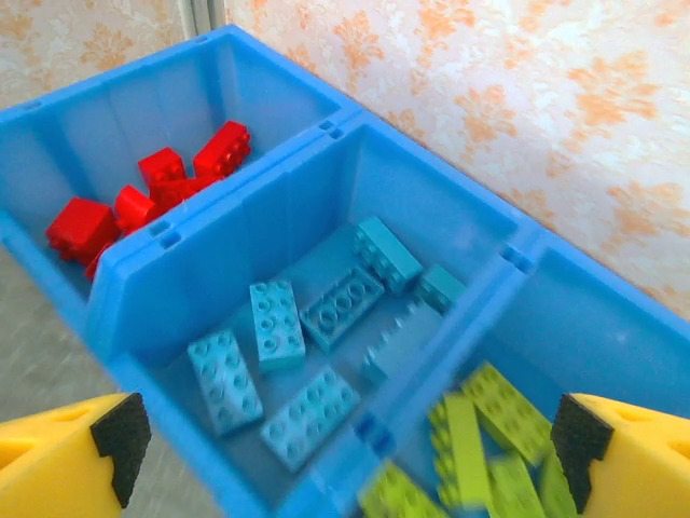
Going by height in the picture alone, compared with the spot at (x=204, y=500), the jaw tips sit higher.
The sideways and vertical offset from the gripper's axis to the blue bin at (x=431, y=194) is 5.9cm right and 2.1cm down.
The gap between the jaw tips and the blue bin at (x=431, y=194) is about 23.1cm.
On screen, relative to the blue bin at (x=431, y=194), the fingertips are lower.
